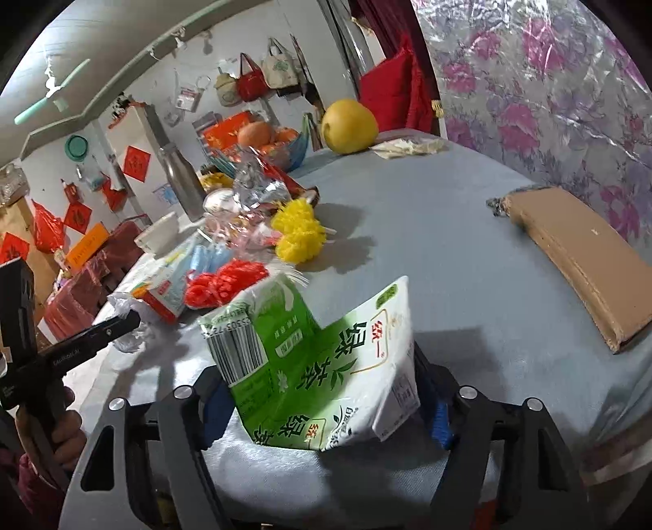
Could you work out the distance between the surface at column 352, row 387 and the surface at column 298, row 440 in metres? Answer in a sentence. In the real scene, the surface at column 352, row 387 and the surface at column 298, row 440 are separated by 0.032 metres, point to point.
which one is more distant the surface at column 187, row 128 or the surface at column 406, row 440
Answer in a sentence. Of the surface at column 187, row 128 and the surface at column 406, row 440, the more remote from the camera is the surface at column 187, row 128.
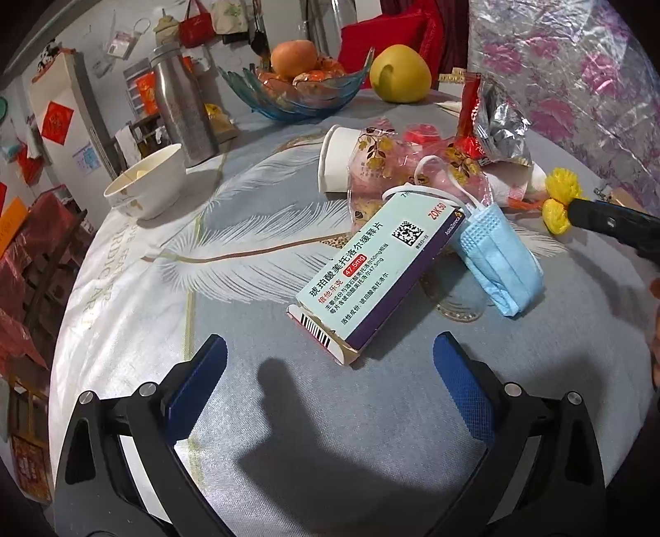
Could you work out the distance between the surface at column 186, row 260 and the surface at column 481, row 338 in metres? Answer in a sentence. In the real scene, the surface at column 186, row 260 and the surface at column 481, row 338 are separated by 0.219 metres, point to point.
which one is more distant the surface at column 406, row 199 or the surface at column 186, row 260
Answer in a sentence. Of the surface at column 406, row 199 and the surface at column 186, row 260, the more remote from the camera is the surface at column 186, row 260.
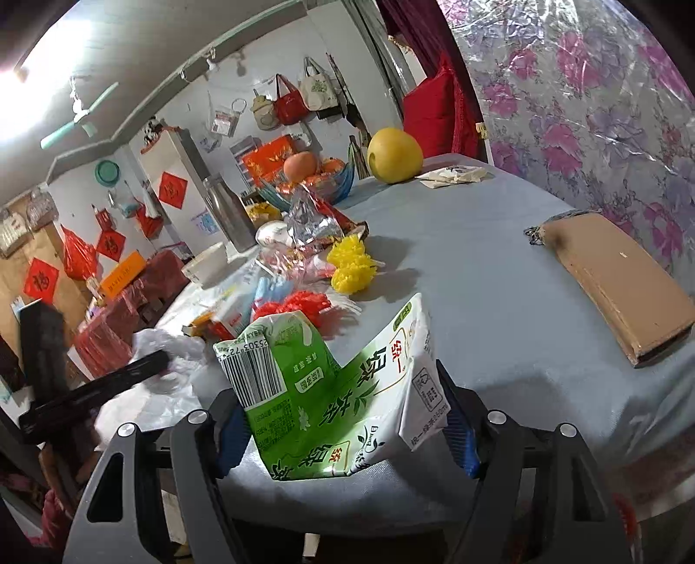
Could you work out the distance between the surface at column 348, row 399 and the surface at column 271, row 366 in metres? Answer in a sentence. In the real scene, the surface at column 348, row 399 and the surface at column 271, row 366 are separated by 0.033 metres, point to point.
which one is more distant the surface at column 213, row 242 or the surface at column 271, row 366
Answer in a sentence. Of the surface at column 213, row 242 and the surface at column 271, row 366, the more remote from the camera is the surface at column 213, row 242.
